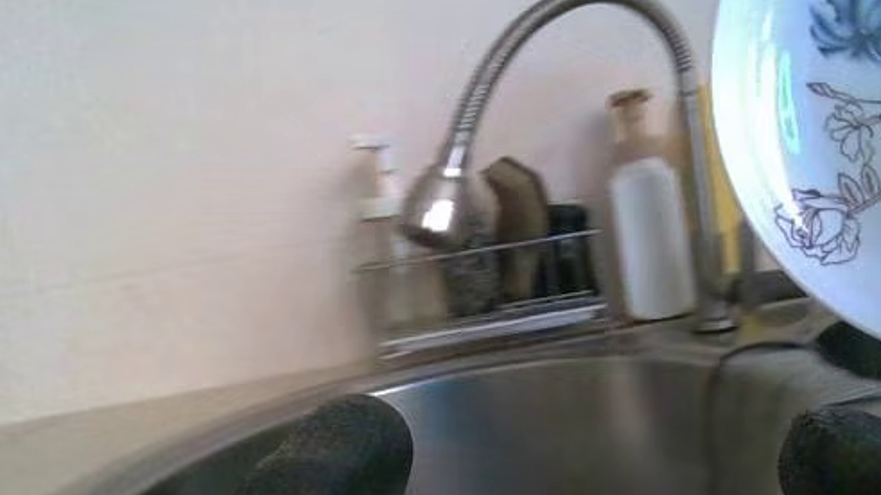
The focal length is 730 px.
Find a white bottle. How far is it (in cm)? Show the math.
Pixel: (652, 239)
Edge pixels: (630, 90), (664, 319)
Span in the image = sqrt((664 - 630)^2 + (319 - 90)^2) = 232 px
Physical span ≈ 19.5 cm
Depth = focal length * physical span / span in the image = 730 * 19.5 / 232 = 61.4 cm
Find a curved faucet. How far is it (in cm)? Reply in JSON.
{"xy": [436, 219], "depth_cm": 41.5}
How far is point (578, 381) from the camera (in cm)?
57.7
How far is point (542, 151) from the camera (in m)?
0.663
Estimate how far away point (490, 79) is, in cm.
44.9
